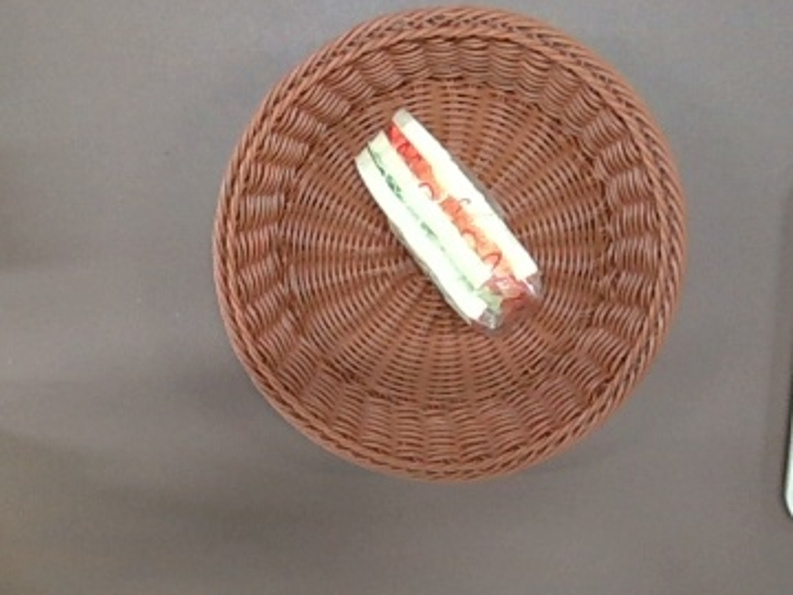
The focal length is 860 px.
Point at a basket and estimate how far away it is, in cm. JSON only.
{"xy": [344, 336], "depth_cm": 59.4}
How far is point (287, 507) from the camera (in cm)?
64.2
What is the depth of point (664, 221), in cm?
51.5
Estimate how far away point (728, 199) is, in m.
0.56
